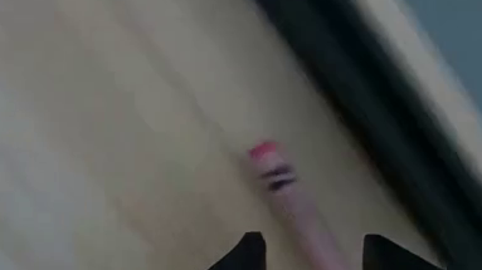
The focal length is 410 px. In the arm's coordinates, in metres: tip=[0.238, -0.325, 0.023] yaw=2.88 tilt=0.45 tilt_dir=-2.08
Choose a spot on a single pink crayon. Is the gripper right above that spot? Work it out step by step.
Single pink crayon: at (302, 227)
Spot straight below the gripper: (306, 244)
Offset right in the picture: about -0.001 m
Offset up in the picture: about 0.005 m
Picture right, in the arm's axes = (cos(yaw), sin(yaw)) = (cos(2.88), sin(2.88)) = (-0.966, 0.259)
Picture up, in the arm's axes = (-sin(yaw), cos(yaw)) = (-0.259, -0.966)
Move = offset right * picture right + offset up * picture up = -0.001 * (-0.966, 0.259) + 0.005 * (-0.259, -0.966) = (0.000, -0.005) m
New position = tip + move = (0.238, -0.325) + (0.000, -0.005) = (0.238, -0.330) m
Distance to move = sqrt(0.000^2 + (-0.005)^2) = 0.005 m
Lined up (within 0.02 m)? 0.005 < 0.02, so yes
